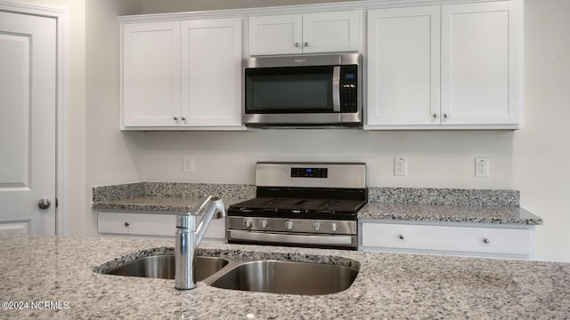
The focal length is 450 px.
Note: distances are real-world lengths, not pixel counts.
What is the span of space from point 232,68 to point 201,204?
2003 millimetres

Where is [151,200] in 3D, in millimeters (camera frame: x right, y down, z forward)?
(-941, 287, 3184)

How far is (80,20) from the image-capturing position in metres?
2.91

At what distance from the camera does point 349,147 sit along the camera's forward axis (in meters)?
3.20

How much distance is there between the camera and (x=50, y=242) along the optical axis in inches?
66.0

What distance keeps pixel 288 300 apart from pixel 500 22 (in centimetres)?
234

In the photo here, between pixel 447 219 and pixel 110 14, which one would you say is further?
pixel 110 14

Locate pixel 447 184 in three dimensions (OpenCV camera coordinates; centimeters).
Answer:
(109, 16, 303)

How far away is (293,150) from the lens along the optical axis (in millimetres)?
3295

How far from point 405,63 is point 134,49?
1.88m

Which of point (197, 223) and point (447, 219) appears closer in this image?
point (197, 223)

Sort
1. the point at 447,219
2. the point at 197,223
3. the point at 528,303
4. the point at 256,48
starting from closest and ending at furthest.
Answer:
the point at 528,303 < the point at 197,223 < the point at 447,219 < the point at 256,48

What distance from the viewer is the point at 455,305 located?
0.98 m

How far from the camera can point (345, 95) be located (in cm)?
279

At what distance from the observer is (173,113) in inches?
124

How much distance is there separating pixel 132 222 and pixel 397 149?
6.11ft

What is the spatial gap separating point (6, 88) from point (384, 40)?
7.69 ft

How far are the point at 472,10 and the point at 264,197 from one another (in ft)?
5.90

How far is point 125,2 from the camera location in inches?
131

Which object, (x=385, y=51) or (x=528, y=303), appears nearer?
(x=528, y=303)

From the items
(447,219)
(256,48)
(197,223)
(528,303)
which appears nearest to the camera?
(528,303)

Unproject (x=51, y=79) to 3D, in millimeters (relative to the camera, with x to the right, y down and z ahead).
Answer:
(-1487, -513, 2863)

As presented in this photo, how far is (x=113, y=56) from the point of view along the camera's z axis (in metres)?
3.20
